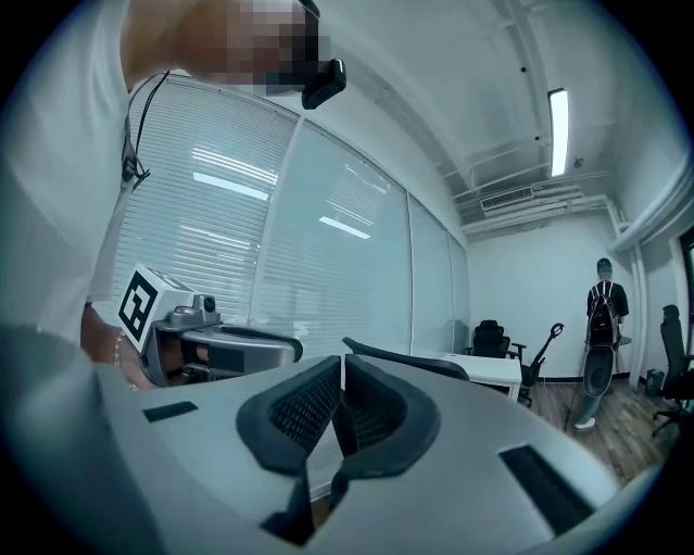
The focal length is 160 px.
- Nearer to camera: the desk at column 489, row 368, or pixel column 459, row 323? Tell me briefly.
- The desk at column 489, row 368 is closer.
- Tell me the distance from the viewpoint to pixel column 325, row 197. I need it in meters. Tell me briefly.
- Roughly 0.86 meters.
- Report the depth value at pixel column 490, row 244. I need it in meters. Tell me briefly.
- Depth: 2.53 meters.
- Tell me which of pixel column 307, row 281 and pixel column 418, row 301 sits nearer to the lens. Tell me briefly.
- Pixel column 307, row 281 is nearer the lens.
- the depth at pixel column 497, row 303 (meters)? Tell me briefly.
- About 2.29 meters from the camera.
